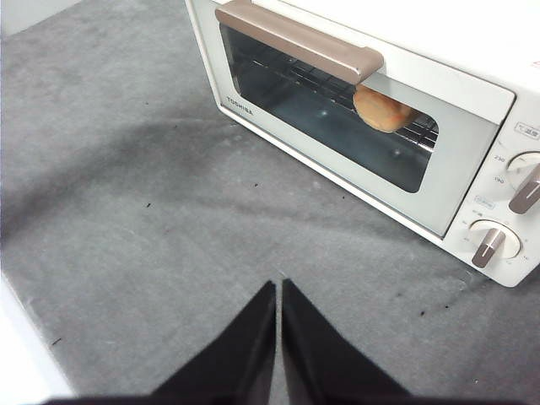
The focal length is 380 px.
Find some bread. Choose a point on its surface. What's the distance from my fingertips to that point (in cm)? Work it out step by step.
Where the fingertips would meet: pixel (279, 292), depth ≈ 12.3 cm
Bread: pixel (385, 114), depth ≈ 30.0 cm
Forward = object depth - fingertip depth = 30.0 - 12.3 = 17.7 cm
Right of the fingertips ≈ 8.4 cm
Down from the fingertips ≈ -9.8 cm
Straight-line distance = √(forward² + right² + down²) = √(17.7² + 8.4² + (-9.8)²) = 21.9 cm
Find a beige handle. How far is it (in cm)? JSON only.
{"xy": [349, 62], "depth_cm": 24.2}
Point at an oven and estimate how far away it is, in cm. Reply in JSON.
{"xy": [398, 126], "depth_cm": 30.6}
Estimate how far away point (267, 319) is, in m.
0.10
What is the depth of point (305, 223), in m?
0.40
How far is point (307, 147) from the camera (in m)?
0.40
